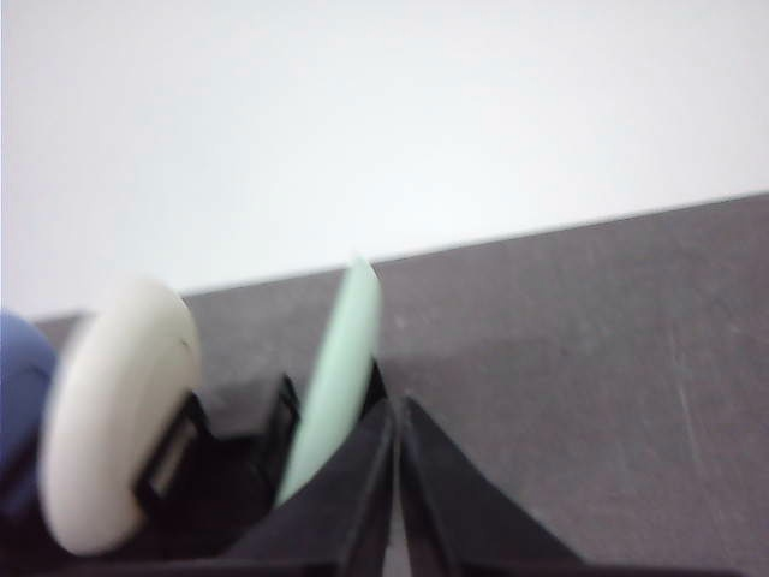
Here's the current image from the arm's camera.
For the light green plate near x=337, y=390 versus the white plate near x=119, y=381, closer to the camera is the light green plate.
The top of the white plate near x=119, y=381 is 18 centimetres above the table.
